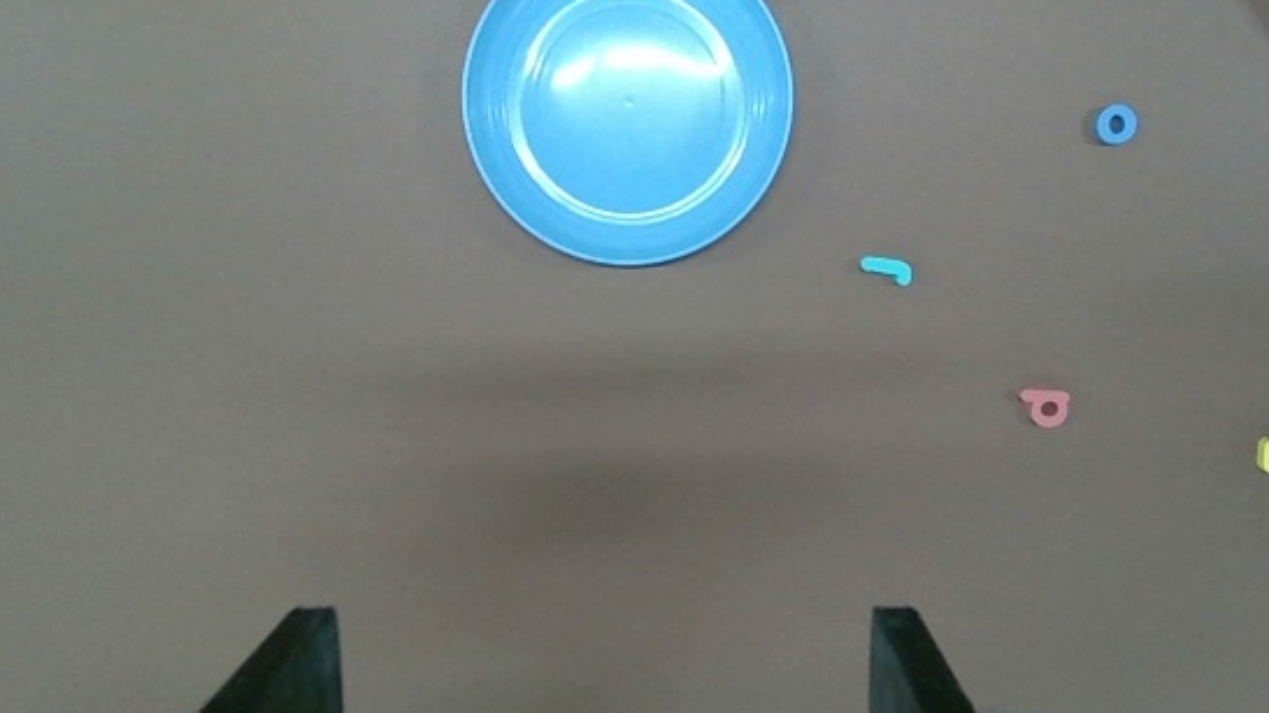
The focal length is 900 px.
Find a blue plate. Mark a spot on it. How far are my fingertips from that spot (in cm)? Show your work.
Where the fingertips would meet: pixel (608, 626), depth: about 16.4 cm
Blue plate: pixel (628, 73), depth: about 55.3 cm
Forward = object depth - fingertip depth = 55.3 - 16.4 = 38.9 cm
Right of the fingertips: about -1.2 cm
Down from the fingertips: about -19.3 cm
Distance = sqrt(forward^2 + right^2 + down^2) = sqrt(38.9^2 + (-1.2)^2 + (-19.3)^2) = 43.4 cm
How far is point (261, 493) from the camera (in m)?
0.59
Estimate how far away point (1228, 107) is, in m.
0.57
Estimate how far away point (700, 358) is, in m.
0.58
